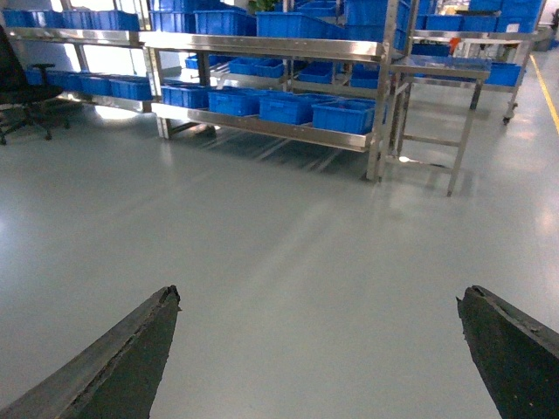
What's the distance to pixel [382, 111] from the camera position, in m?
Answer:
2.240 m.
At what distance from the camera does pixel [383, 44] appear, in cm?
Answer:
202.6 cm.
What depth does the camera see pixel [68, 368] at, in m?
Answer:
0.069 m.
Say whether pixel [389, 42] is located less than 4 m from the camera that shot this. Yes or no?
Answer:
Yes.
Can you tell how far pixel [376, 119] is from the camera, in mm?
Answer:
2281 mm.
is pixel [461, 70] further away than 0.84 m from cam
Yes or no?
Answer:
Yes.
